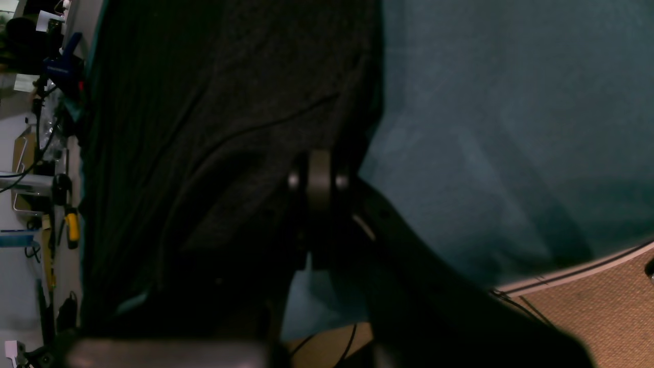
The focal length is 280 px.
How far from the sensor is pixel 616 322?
58.8 cm

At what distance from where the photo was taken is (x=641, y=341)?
0.56 meters

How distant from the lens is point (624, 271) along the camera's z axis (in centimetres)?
58.7

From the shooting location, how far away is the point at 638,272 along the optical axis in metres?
0.57

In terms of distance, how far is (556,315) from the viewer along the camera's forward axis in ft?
2.16

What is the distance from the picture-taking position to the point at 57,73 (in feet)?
1.83

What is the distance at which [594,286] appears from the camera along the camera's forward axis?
615 mm

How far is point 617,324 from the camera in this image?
1.926ft
